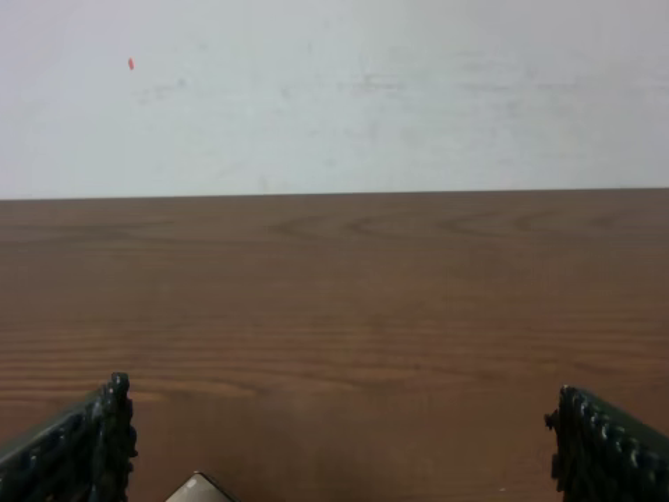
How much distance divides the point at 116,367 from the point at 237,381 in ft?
0.311

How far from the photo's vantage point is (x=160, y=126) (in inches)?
22.81

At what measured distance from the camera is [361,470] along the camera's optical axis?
0.885 feet

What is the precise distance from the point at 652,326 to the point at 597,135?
343 mm

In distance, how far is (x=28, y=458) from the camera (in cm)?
6.9

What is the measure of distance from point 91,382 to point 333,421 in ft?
0.586

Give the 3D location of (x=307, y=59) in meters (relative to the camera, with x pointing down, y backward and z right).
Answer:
(-0.232, -0.551, -0.032)

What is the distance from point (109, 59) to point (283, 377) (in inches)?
17.33

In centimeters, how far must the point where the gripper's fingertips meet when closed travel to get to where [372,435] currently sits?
21.5

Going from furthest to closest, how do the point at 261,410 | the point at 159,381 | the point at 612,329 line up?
the point at 612,329 → the point at 159,381 → the point at 261,410

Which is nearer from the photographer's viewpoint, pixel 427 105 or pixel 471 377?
pixel 471 377

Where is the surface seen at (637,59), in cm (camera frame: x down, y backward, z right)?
(-25.2, -57.1, 39.9)

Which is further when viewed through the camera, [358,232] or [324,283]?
[358,232]

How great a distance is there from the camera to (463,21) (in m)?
0.539

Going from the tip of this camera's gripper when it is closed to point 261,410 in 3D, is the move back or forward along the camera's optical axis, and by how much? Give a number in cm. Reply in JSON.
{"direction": "forward", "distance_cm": 21.4}

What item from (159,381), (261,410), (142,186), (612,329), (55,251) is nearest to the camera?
(261,410)

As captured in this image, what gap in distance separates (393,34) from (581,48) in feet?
0.806

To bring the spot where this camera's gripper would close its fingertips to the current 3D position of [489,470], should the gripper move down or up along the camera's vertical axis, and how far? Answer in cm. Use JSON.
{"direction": "down", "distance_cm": 9.9}

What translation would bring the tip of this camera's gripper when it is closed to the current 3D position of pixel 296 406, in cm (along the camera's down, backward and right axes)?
(7.3, -21.7, -3.0)

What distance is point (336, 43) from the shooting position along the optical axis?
54.4cm

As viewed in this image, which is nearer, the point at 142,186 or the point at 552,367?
the point at 552,367

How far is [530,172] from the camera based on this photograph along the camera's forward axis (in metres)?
0.640

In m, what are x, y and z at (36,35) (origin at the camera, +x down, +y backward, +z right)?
(-0.244, -0.525, -0.336)

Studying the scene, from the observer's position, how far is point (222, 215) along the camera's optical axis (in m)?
0.570

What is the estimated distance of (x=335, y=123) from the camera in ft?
1.935

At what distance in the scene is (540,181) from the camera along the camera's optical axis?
2.127ft

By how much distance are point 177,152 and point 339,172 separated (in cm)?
21.2
